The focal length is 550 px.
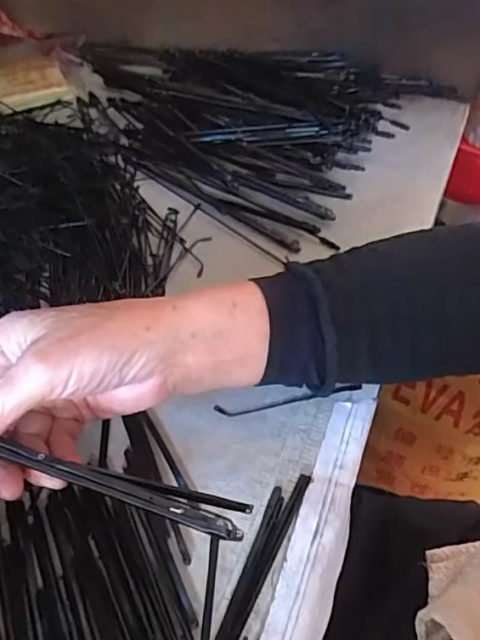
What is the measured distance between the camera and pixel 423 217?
1.458 ft

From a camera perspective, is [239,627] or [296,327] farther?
[296,327]

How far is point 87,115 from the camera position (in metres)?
0.54

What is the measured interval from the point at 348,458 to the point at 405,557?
0.17 m

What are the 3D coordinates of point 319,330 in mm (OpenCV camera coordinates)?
(40, 6, 282)

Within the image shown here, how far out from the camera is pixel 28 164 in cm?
46.5

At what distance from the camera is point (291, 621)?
0.23 m

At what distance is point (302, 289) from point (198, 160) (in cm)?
22.9

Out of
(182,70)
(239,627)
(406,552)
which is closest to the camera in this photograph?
(239,627)

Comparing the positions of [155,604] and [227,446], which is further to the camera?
[227,446]

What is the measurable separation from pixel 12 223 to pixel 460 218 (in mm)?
626

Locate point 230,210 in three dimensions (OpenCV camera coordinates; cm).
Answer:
(-0.8, -8.3, 43.9)

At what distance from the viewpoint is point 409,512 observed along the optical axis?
46.0 centimetres

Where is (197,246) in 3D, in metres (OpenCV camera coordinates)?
(-0.032, -0.052, 0.410)

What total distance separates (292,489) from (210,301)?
10.7 cm

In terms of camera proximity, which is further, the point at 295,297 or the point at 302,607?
the point at 295,297

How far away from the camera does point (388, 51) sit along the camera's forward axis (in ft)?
1.91

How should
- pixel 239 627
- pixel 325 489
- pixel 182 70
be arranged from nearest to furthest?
pixel 239 627 < pixel 325 489 < pixel 182 70

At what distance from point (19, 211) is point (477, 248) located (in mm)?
305

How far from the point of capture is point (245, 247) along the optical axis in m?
0.41

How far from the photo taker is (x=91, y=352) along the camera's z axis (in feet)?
0.77

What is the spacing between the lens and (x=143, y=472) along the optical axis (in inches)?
11.43

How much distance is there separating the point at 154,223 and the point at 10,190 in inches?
4.32
